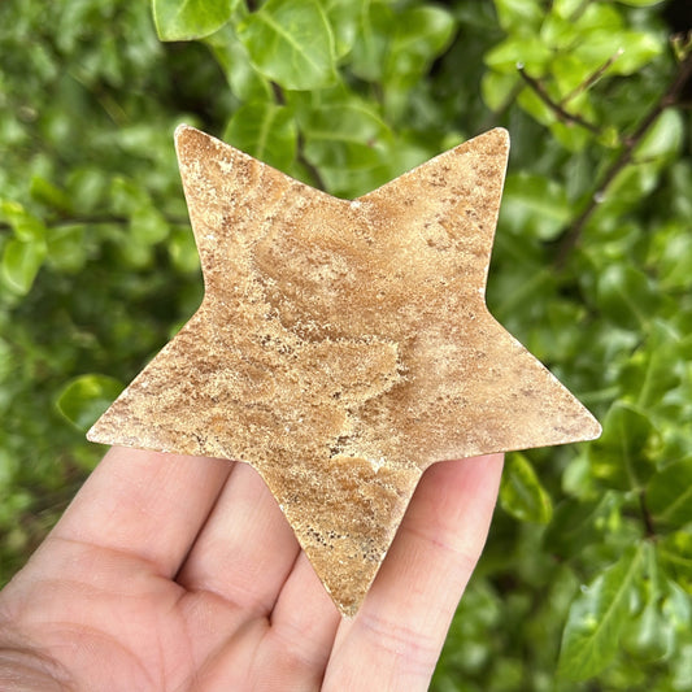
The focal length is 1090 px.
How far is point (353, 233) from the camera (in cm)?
18.5
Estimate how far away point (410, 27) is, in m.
0.23
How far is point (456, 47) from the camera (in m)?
0.26
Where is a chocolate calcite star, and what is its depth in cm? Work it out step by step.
Pixel: (342, 348)
Edge pixels: (186, 126), (416, 484)
Apparent span = √((416 − 186)² + (484 − 126)²) = 426 px
Actual span ≈ 7.2 cm
Depth = focal length × actual span / apparent span = 1090 × 7.2 / 426 = 18.4 cm
